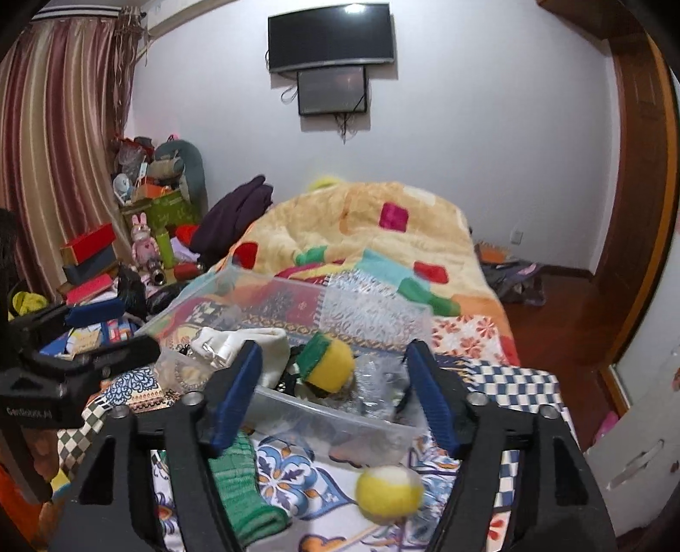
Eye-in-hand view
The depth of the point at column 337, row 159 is 149.6 cm.
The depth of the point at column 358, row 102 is 123.8 cm.
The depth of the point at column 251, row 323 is 34.7 cm.
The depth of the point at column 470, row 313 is 45.1 cm.
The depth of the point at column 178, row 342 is 24.1 cm.
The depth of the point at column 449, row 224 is 78.0 cm.
